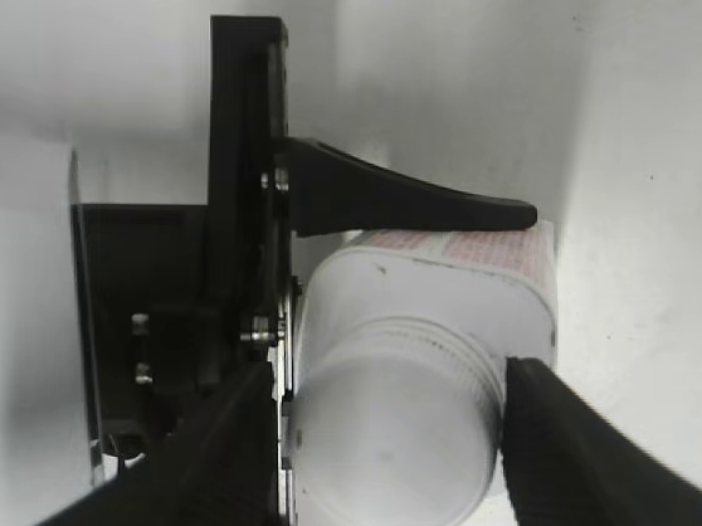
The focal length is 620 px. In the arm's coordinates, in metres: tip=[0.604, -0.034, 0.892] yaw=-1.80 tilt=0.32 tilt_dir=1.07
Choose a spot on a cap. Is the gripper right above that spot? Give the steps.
Cap: at (394, 443)
Where the gripper would land: (388, 408)
Offset right in the picture ~ 0.004 m
Offset up in the picture ~ -0.001 m
Picture right, in the arm's axes = (cos(yaw), sin(yaw)) = (cos(-1.80), sin(-1.80)) = (-0.227, -0.974)
Picture up, in the arm's axes = (-sin(yaw), cos(yaw)) = (0.974, -0.227)
Move = offset right * picture right + offset up * picture up = 0.004 * (-0.227, -0.974) + (-0.001) * (0.974, -0.227) = (-0.002, -0.004) m
Target = tip + move = (0.604, -0.034) + (-0.002, -0.004) = (0.602, -0.038) m
Distance to move = sqrt((-0.002)**2 + (-0.004)**2) = 0.004 m
Lined up (within 0.02 m)? 0.004 < 0.02, so yes
